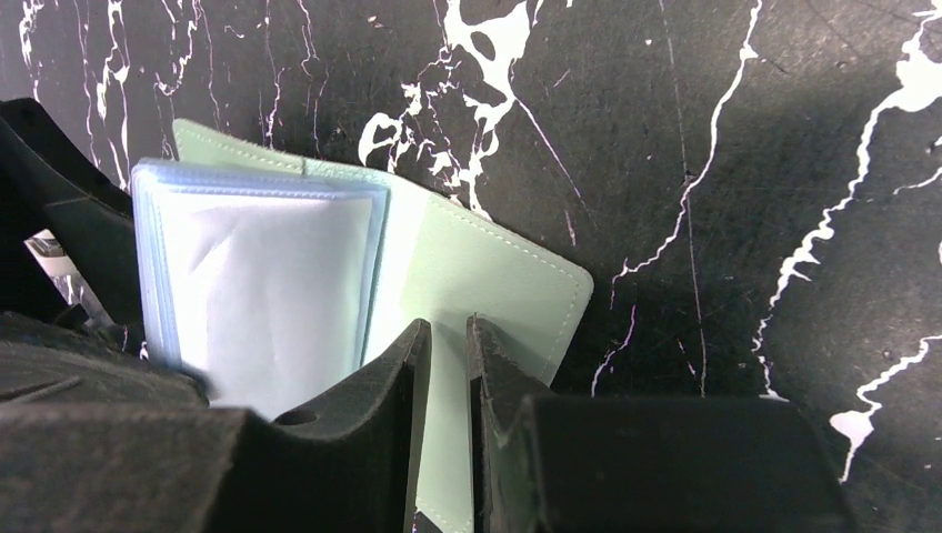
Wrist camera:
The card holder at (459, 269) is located 2 cm from the end effector's fingertips.
